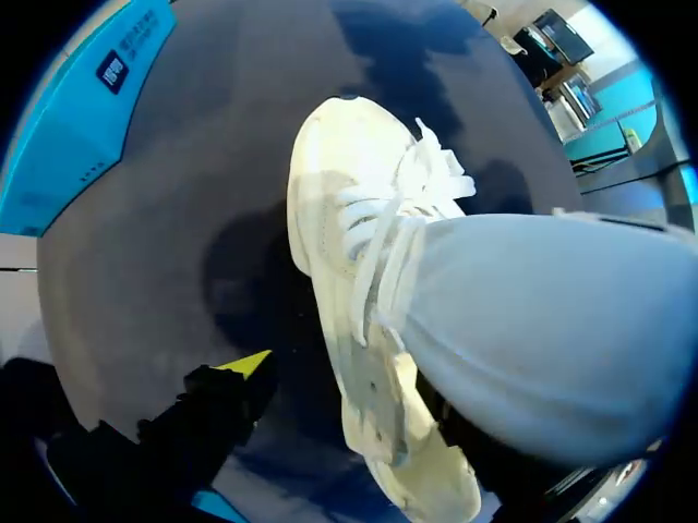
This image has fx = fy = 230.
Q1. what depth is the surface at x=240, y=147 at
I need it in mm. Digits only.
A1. 160

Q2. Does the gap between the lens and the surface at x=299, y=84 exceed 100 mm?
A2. yes

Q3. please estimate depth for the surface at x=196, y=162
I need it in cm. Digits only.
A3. 15.4

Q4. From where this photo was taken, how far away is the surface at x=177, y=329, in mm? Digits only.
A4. 150

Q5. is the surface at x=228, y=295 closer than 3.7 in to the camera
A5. no

